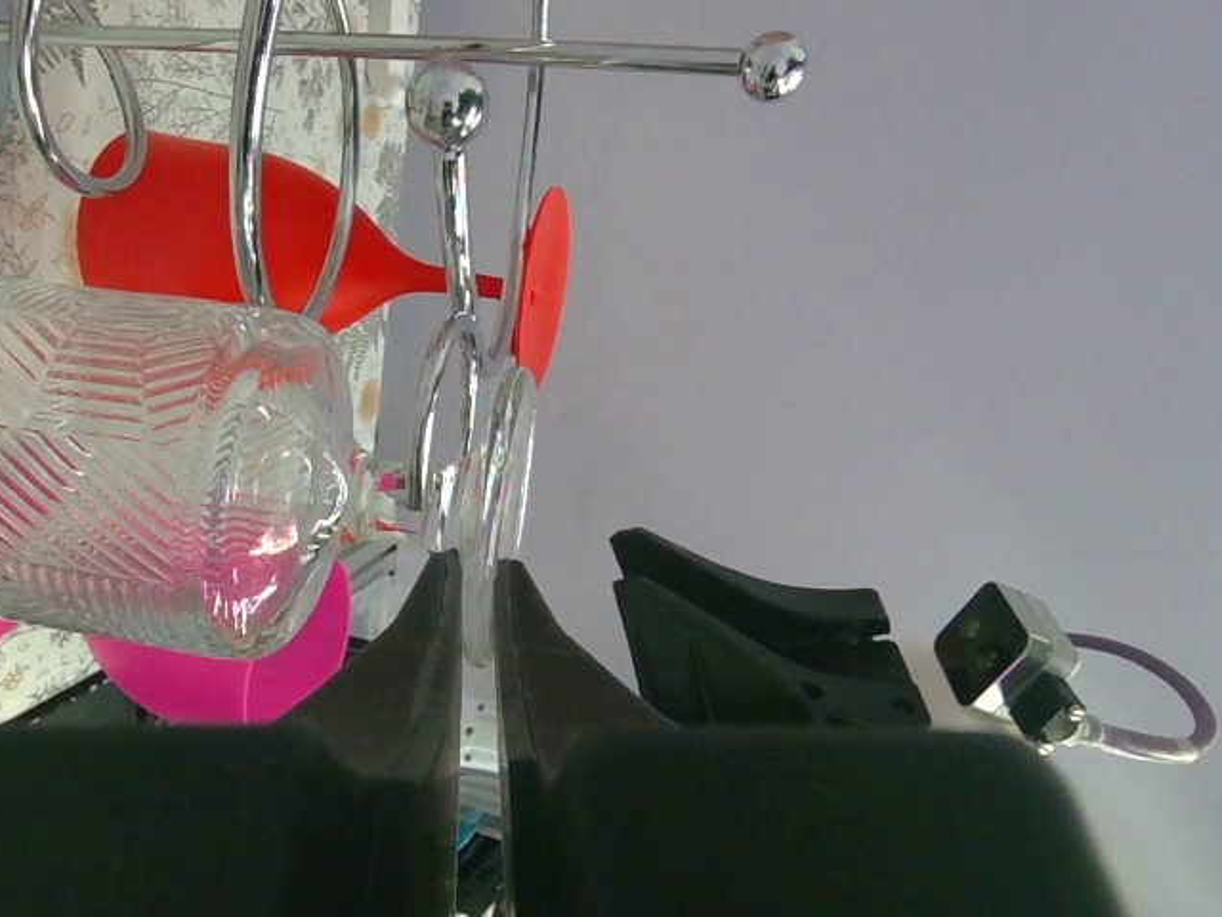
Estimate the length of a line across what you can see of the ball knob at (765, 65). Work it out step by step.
True span ~ 1.3 cm
Edges: (741, 65), (804, 65)
Span in pixels = 804 - 741 = 63 px
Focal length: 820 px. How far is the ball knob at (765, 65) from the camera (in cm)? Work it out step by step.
Distance from the camera = focal length * true span / span in pixels = 820 * 1.3 / 63 = 16.9 cm
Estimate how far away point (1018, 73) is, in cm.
66.1
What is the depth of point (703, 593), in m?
0.338
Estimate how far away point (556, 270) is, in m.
0.303
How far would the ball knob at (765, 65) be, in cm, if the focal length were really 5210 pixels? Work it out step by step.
Distance from the camera = focal length * true span / span in pixels = 5210 * 1.3 / 63 = 107.5 cm
